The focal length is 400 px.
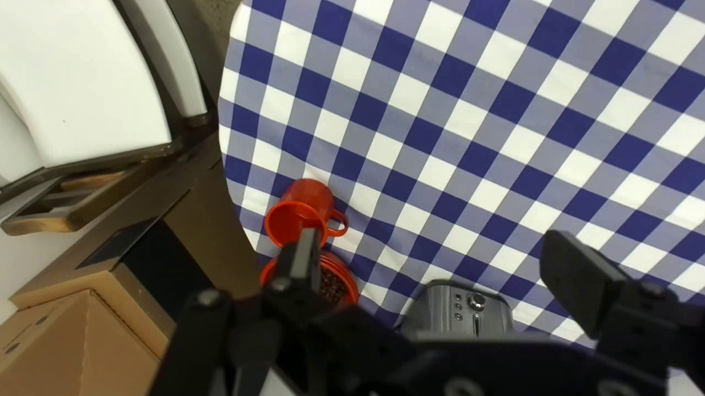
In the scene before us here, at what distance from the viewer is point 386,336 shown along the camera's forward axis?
0.087 m

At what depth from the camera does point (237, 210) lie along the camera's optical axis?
67.4 cm

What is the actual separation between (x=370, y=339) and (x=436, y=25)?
1.514 ft

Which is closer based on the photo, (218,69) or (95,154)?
(95,154)

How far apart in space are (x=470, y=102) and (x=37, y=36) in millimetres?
848

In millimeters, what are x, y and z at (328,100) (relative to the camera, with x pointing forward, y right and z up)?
(546, -32, 132)

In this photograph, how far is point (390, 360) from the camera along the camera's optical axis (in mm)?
81

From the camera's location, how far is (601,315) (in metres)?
0.126

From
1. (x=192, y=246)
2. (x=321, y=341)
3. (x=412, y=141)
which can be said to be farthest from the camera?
(x=192, y=246)

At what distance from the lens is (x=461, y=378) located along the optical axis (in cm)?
7.4

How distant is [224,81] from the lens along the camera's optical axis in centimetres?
56.0

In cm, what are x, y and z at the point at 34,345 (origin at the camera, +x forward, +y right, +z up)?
(72.1, -56.5, -26.3)

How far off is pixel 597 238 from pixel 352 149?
0.378 meters

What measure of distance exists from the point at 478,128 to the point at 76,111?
0.851 m

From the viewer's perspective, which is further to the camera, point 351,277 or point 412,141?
point 351,277

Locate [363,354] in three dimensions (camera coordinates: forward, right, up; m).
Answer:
(0.083, 0.002, -0.032)

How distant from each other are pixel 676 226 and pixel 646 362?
0.612 metres

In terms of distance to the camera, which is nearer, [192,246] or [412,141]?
[412,141]

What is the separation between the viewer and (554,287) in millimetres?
152

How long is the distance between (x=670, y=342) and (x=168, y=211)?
1.018 meters

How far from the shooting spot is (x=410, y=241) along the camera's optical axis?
2.126 ft

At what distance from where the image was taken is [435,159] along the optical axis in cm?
56.5

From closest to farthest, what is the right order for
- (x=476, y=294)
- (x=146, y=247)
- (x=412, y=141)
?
(x=412, y=141) < (x=476, y=294) < (x=146, y=247)
